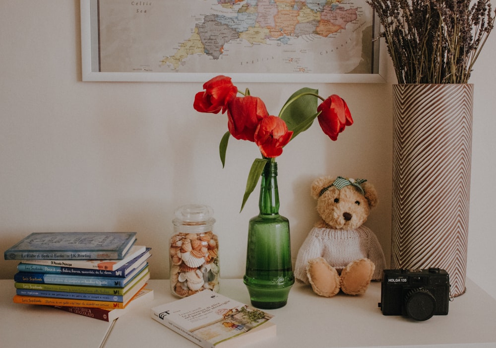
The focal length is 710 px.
The estimated depth of the illustrated book cover at (72,245) from the camera is 4 feet.
In camera coordinates, the teddy bear at (341,240) has a depth of 4 feet.
Between the green glass bottle vase at (269,248) and the spot at pixel (361,172), the more distant from the lens is the spot at pixel (361,172).
The green glass bottle vase at (269,248) and the illustrated book cover at (72,245) are 1 foot apart.
The distance separating the spot at pixel (361,172) and the spot at pixel (36,249) is roughly 2 feet.
